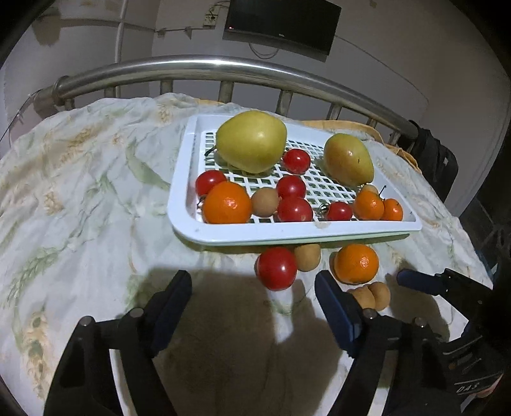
**Question:** I'm wondering whether the tomato at 275,266 is less wide than 62 mm.
**Answer:** Yes.

**Question:** what is distance of the tomato at 275,266 to the camera
**Answer:** Close to 131 mm.

